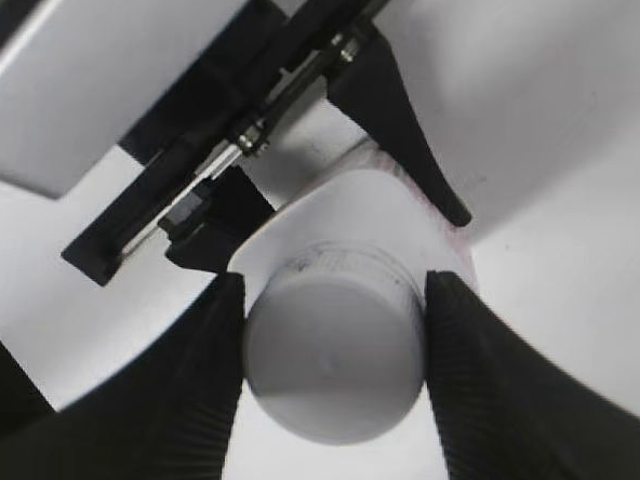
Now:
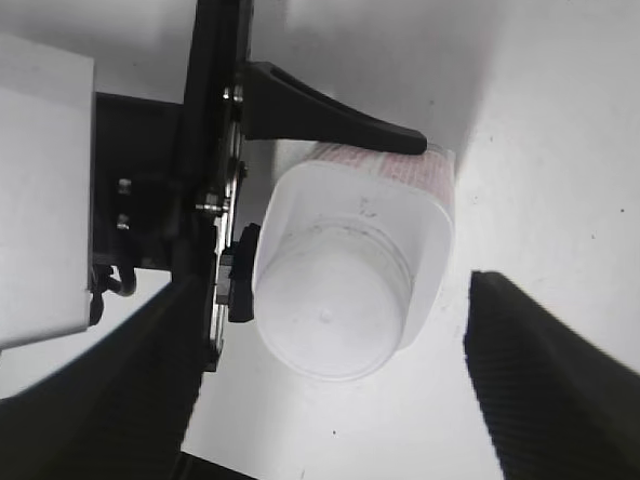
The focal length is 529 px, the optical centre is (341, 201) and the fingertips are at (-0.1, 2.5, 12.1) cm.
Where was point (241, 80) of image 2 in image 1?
[360, 40]
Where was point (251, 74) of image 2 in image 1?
[374, 42]
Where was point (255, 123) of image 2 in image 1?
[347, 93]
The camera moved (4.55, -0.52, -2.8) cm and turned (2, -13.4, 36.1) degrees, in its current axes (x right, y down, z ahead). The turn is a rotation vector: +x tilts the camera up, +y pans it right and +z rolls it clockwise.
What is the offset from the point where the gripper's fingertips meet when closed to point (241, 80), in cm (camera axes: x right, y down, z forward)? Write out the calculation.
Match in image 1: (360, 40)
Lens distortion: small
Without the rotation = (360, 40) rotated by (-2, 13.4, -36.1) degrees = (383, 39)
Shift in x = 383 - 241 = 142 px
Pixels from centre = 383 - 341 = 42 px
Depth = (focal length × move right - pixels from centre × move ahead) / shift = (529 × 4.55 - 42 × (-2.8)) / 142 = (2406.95 - (-117.6)) / 142 = 2524.55 / 142 = 17.8 cm
Right of the camera = (x - centre x) × depth / focal length = (241 - 341) × 17.8 / 529 = -3.4 cm
Down from the camera = (y - centre y) × depth / focal length = (80 - 201) × 17.8 / 529 = -4.1 cm
From the fingertips = (right, down, depth) - fingertips = (-3.4, -4.1, 17.8) - (-0.1, 2.5, 12.1) = (-3.3, -6.6, 5.7) cm
Is that point where the fingertips would close? no
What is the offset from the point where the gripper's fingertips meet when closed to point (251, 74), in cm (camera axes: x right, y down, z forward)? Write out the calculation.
Match in image 1: (374, 42)
Lens distortion: small
Without the rotation = (374, 42) rotated by (-2, 13.4, -36.1) degrees = (395, 31)
Shift in x = 395 - 251 = 144 px
Pixels from centre = 395 - 341 = 54 px
Depth = (focal length × move right - pixels from centre × move ahead) / shift = (529 × 4.55 - 54 × (-2.8)) / 144 = (2406.95 - (-151.2)) / 144 = 2558.15 / 144 = 17.8 cm
Right of the camera = (x - centre x) × depth / focal length = (251 - 341) × 17.8 / 529 = -3.0 cm
Down from the camera = (y - centre y) × depth / focal length = (74 - 201) × 17.8 / 529 = -4.3 cm
From the fingertips = (right, down, depth) - fingertips = (-3.0, -4.3, 17.8) - (-0.1, 2.5, 12.1) = (-2.9, -6.8, 5.7) cm
Is that point where the fingertips would close? no
